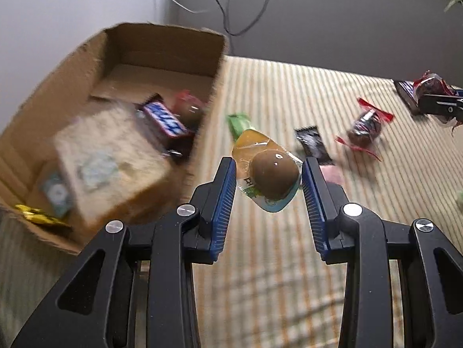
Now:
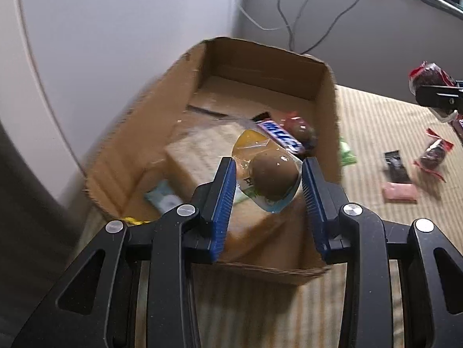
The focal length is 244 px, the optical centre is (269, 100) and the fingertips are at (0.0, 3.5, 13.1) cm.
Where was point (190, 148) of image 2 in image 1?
[68, 137]
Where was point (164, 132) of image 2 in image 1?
[59, 124]
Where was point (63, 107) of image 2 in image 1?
out of view
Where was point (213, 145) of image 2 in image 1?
[88, 133]
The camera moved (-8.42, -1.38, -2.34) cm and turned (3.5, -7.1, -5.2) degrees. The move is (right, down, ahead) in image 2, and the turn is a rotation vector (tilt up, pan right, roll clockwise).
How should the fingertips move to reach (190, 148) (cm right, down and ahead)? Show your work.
Match in image 1: (68, 137)
Lens distortion: too large to triangulate
Depth: about 19.0 cm
Right of the camera: about -6.4 cm
Down from the camera: about 3.9 cm
Offset = (right, down, depth) - fingertips = (-6.4, 3.9, 19.0) - (0.0, 3.5, 13.1) = (-6.4, 0.4, 5.9) cm
Would closing now pinch that exact spot? no
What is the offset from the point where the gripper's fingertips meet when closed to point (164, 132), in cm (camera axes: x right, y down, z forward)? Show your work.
Match in image 1: (59, 124)
Lens distortion: too large to triangulate
Depth: about 22.9 cm
Right of the camera: about -10.6 cm
Down from the camera: about 3.1 cm
Offset = (right, down, depth) - fingertips = (-10.6, 3.1, 22.9) - (0.0, 3.5, 13.1) = (-10.6, -0.4, 9.8) cm
Would closing now pinch that exact spot? no
